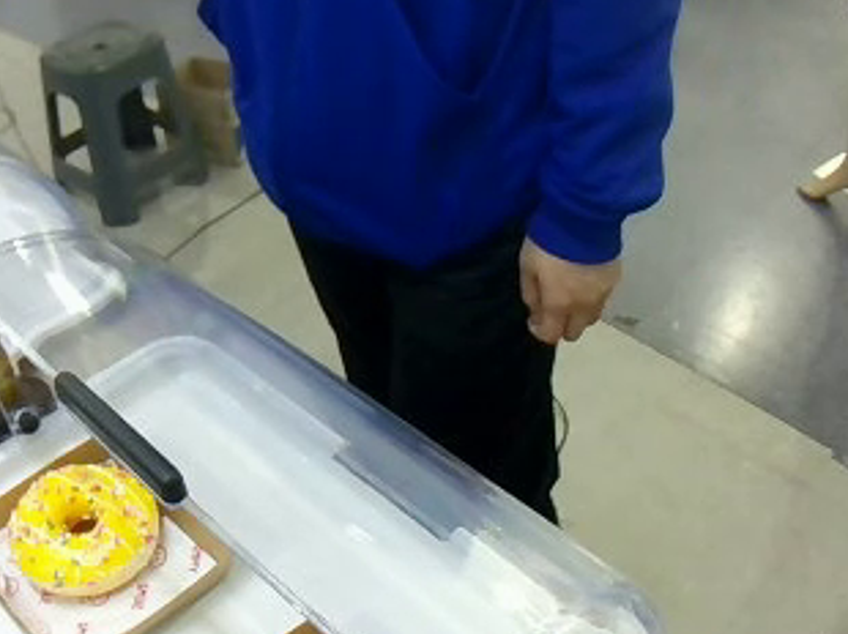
1. How wide does the yellow donut measure?
9.5 centimeters.
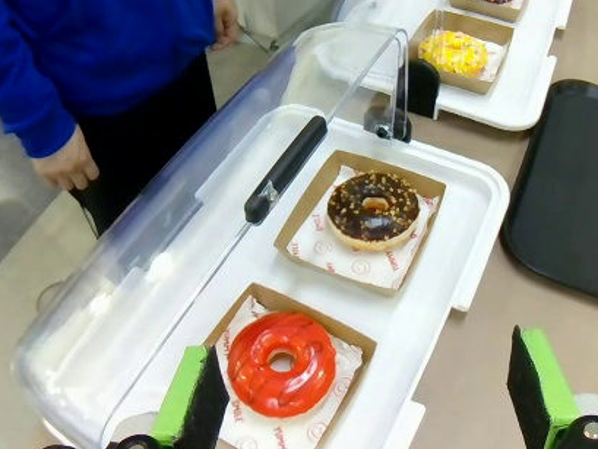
2. How wide does the red donut at (277, 394) measure?
8.8 centimeters.
